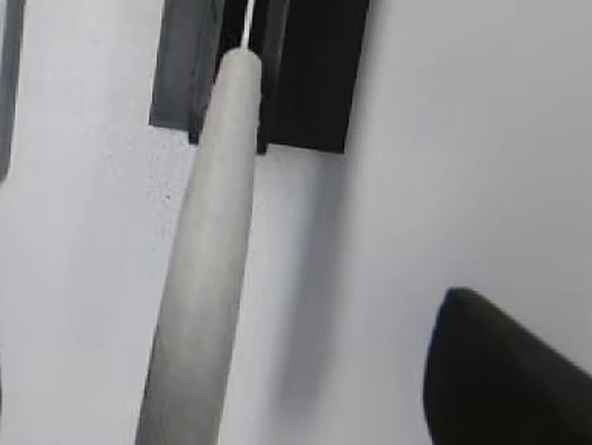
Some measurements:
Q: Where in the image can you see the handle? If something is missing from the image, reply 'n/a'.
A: (206, 242)
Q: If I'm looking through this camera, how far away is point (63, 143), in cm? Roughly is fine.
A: 30
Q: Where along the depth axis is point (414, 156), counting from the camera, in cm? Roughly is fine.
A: 31
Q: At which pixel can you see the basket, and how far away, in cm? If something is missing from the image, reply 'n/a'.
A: n/a
